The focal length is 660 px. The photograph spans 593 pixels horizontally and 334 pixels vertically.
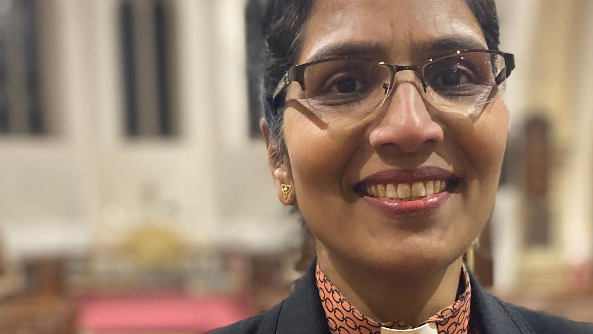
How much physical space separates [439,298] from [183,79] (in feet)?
46.1

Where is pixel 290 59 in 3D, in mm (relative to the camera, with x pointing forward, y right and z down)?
(931, -6, -148)

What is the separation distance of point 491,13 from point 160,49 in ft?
48.1

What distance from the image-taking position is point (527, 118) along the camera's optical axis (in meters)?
7.57

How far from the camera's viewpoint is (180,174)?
1456 centimetres

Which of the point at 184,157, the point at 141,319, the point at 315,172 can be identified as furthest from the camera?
the point at 184,157

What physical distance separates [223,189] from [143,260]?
9.68ft

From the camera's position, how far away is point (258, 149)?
114 centimetres

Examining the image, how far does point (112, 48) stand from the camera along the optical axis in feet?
47.5

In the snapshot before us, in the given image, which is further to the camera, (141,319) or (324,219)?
(141,319)

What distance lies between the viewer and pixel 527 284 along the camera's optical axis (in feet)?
24.1

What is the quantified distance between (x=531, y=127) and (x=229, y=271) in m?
6.20

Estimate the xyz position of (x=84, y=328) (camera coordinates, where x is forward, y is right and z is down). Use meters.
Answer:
(8.46, -2.62, 2.02)

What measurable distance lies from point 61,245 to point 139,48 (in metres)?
4.49

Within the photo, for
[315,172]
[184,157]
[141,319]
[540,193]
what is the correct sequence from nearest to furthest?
[315,172] < [540,193] < [141,319] < [184,157]

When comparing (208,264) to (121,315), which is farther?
(208,264)

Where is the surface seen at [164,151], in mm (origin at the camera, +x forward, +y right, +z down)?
(14576, -2789, -313)

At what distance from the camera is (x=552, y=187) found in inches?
298

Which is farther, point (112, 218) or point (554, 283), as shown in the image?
point (112, 218)

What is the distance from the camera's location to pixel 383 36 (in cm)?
84

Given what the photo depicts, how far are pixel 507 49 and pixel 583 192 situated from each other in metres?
10.5

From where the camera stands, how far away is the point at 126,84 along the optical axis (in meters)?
14.9

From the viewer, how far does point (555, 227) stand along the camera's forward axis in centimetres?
759
